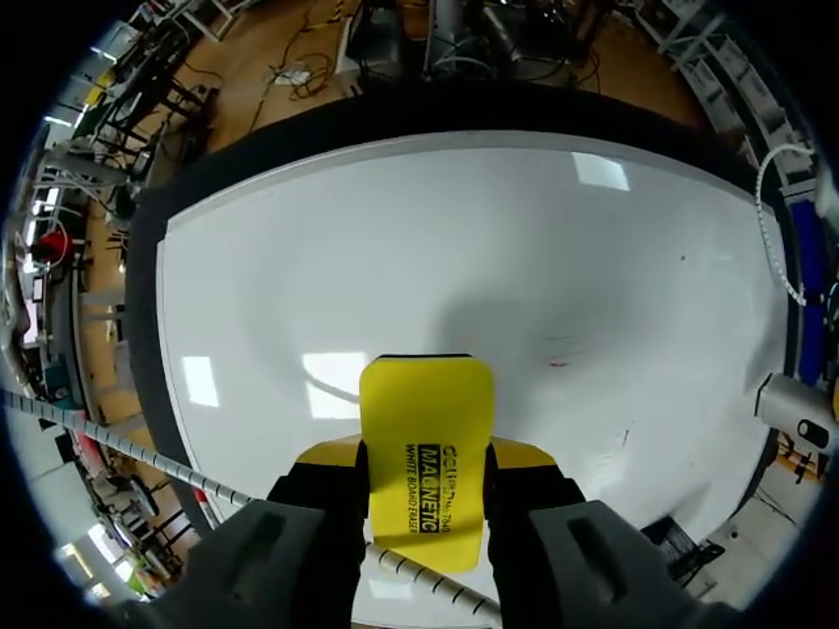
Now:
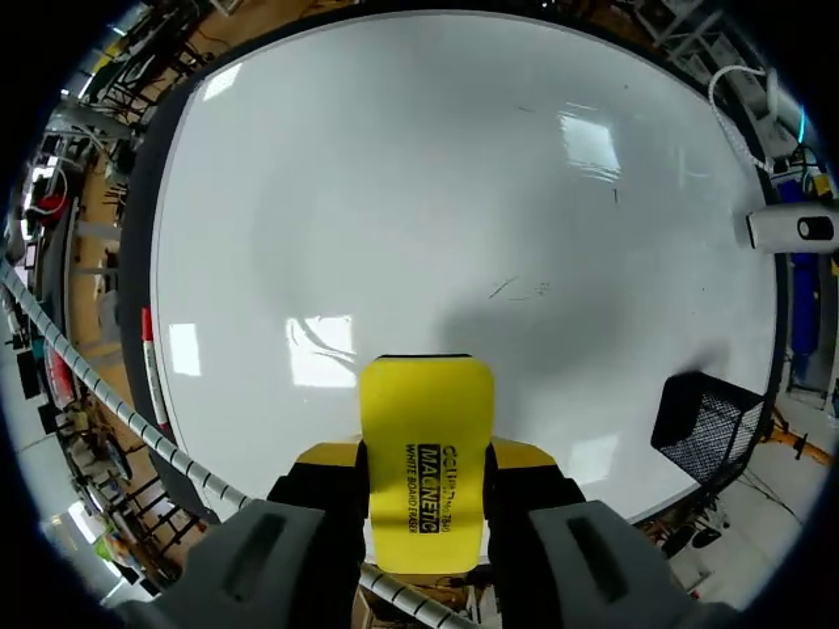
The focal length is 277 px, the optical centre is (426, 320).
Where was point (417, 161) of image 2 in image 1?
hidden
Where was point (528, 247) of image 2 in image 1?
hidden
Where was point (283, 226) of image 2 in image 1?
hidden
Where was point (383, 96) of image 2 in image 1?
hidden
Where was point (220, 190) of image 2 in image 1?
[239, 424]
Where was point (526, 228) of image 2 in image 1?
hidden
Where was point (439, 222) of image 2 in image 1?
hidden
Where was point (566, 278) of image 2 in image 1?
hidden
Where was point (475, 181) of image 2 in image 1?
hidden
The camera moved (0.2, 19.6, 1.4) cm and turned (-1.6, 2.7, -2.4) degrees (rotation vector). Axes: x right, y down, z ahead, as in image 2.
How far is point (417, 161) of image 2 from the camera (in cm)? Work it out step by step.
Match in image 1: hidden, so can't triangulate
Depth ≈ 17.0 cm
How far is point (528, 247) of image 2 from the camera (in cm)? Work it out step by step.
Match in image 1: hidden, so can't triangulate
Depth ≈ 17.2 cm
